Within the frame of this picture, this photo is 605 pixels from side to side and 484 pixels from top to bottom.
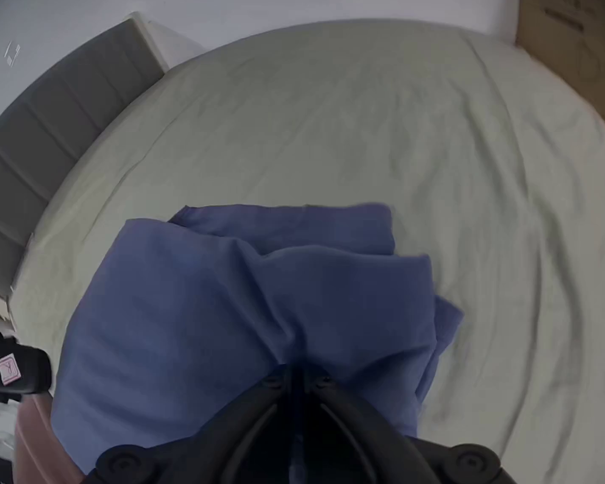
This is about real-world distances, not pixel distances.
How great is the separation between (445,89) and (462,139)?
9.8cm

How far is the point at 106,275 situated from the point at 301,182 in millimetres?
187

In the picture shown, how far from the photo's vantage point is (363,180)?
0.496 ft

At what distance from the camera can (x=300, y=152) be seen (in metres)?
0.179

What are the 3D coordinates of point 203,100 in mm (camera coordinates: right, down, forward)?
(-142, -211, 298)

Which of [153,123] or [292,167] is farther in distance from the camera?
[153,123]

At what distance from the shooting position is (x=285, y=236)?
0.539 ft

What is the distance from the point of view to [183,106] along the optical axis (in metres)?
0.311

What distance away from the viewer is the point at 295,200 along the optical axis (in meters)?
0.155

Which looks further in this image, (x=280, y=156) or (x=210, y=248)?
(x=280, y=156)

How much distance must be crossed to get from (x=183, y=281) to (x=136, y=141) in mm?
295

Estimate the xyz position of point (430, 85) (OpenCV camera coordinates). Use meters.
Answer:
(0.138, -0.174, 0.206)

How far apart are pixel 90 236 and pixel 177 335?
0.626 feet

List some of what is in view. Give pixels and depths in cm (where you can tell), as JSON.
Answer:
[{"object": "grey headboard", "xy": [32, 153]}, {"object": "blue short-sleeved shirt", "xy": [223, 307], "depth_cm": 14.2}]

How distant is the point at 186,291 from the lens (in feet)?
0.491

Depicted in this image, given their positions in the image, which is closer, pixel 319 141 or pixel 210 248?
pixel 210 248

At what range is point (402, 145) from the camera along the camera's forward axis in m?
0.162

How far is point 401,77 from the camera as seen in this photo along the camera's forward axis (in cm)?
22.3
